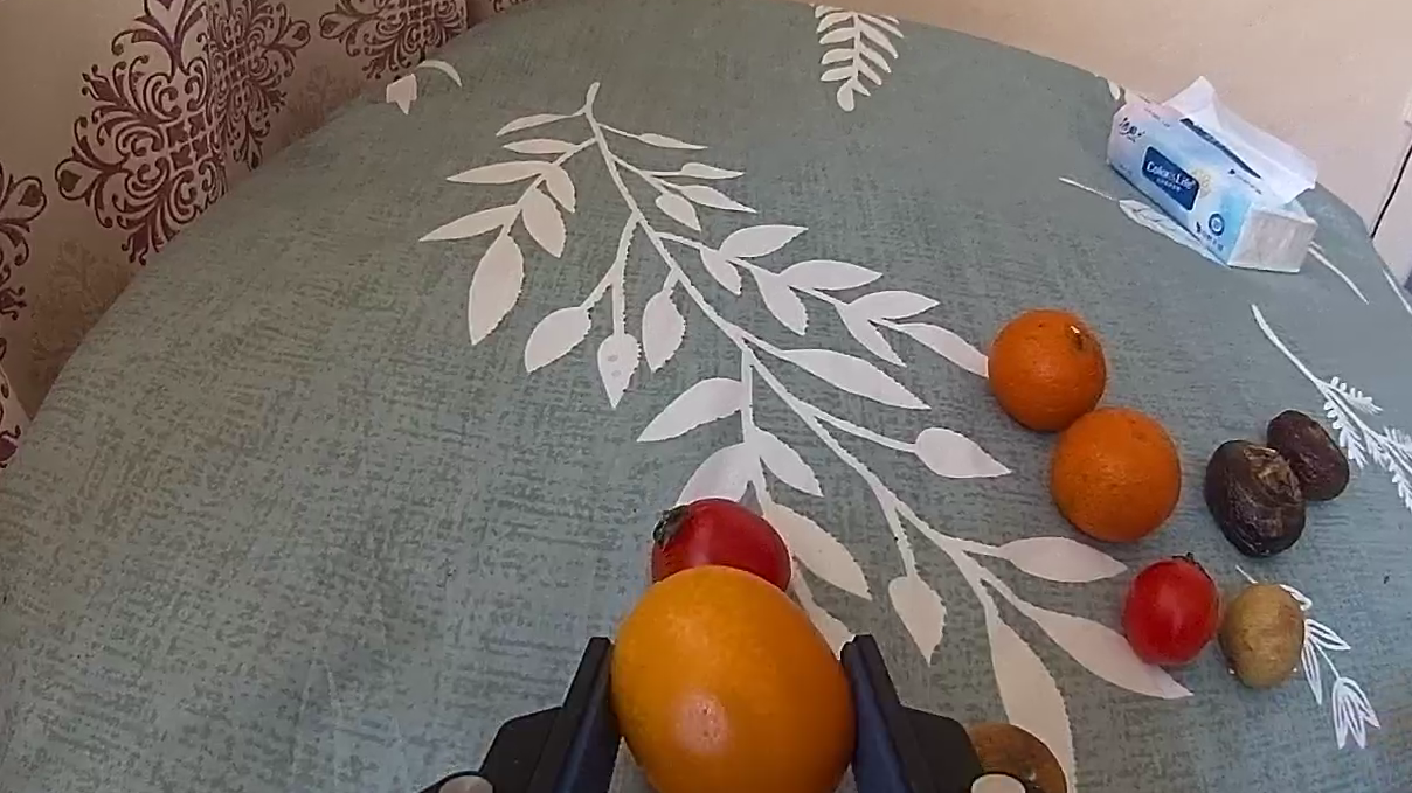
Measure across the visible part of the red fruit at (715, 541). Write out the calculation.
Physical size: about 2.9 cm
Endpoints: (652, 537), (787, 547)
Apparent size = sqrt((787 - 652)^2 + (547 - 537)^2) = 135 px
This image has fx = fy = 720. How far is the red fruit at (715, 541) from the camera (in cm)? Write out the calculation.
Distance from the camera = focal length * physical size / apparent size = 720 * 2.9 / 135 = 15.5 cm
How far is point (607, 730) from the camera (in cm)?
10.1
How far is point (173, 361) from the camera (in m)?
0.16
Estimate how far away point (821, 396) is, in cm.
21.3
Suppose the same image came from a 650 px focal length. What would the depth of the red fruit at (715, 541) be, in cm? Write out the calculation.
Distance from the camera = focal length * physical size / apparent size = 650 * 2.9 / 135 = 14.0 cm
